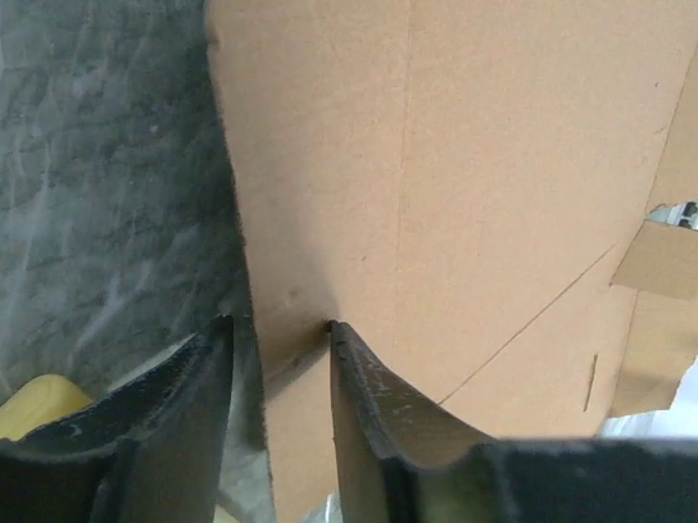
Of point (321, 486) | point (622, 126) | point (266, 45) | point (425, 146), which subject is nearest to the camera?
point (266, 45)

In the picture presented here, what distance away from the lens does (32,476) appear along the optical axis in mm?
39

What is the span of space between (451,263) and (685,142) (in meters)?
0.23

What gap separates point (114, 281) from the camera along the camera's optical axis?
13.0 cm

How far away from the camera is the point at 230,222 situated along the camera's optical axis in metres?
0.15

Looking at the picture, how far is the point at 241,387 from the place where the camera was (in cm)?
17.3

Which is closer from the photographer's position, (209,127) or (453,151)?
(209,127)

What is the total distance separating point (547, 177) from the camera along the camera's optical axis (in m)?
0.24

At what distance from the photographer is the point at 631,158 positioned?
0.32 meters

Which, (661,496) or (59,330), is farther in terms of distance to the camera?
(59,330)

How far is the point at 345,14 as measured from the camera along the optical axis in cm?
12.5

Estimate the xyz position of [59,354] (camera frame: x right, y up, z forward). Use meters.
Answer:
(-0.069, -0.022, 0.125)

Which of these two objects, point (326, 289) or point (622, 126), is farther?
point (622, 126)

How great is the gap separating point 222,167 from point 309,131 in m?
0.03

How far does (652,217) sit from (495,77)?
26.9cm

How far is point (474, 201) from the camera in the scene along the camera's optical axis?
20.3 cm

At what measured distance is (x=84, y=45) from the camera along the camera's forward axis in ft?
0.36

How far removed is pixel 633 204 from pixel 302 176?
285 mm

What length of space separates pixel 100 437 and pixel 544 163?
0.693ft

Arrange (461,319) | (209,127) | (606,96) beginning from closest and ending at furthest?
(209,127) → (461,319) → (606,96)

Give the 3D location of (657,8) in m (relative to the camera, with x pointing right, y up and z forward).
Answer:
(0.140, 0.115, 0.263)

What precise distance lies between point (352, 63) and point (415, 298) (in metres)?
0.09

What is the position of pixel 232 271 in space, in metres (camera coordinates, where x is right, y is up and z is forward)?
(-0.033, -0.003, 0.157)
